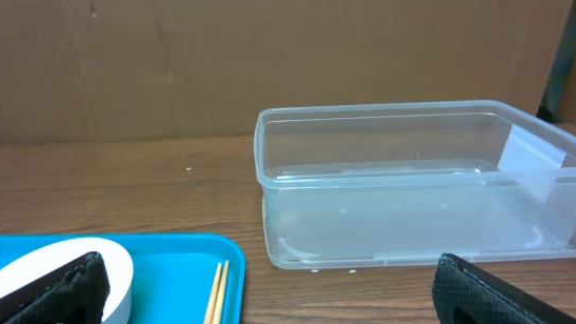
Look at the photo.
| claw tip to the small white bowl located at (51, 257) distance | 0.28 meters |
